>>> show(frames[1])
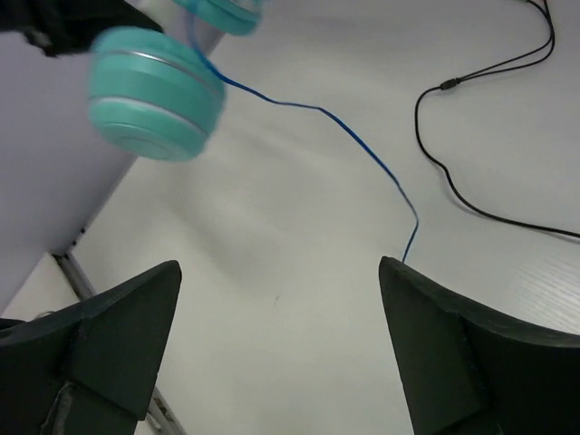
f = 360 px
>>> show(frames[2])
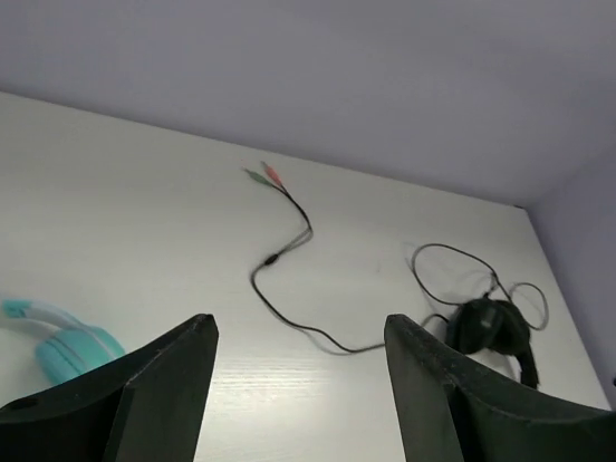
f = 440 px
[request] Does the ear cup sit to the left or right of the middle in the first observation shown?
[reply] left
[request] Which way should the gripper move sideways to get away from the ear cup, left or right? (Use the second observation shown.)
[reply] right
